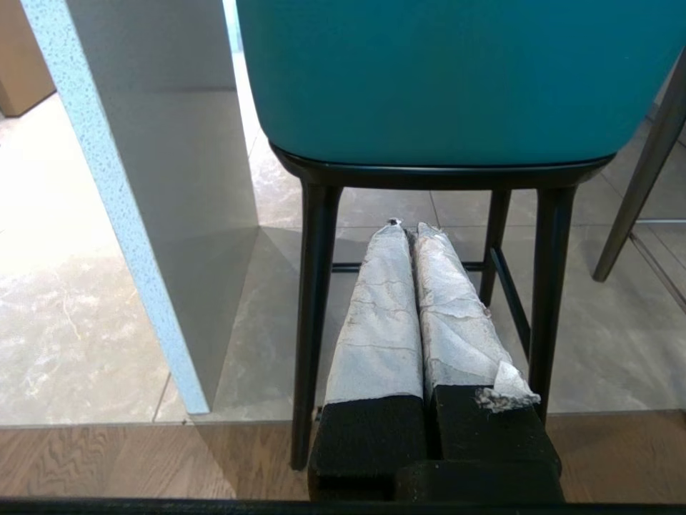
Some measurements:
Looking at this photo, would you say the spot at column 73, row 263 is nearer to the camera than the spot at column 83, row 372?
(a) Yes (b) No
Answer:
b
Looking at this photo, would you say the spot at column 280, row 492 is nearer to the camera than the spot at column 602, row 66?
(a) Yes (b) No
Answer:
b
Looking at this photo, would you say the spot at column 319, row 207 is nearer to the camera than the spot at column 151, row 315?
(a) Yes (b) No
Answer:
a
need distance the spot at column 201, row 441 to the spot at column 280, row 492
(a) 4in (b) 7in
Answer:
b
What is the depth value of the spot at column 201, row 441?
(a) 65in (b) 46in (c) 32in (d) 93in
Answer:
c
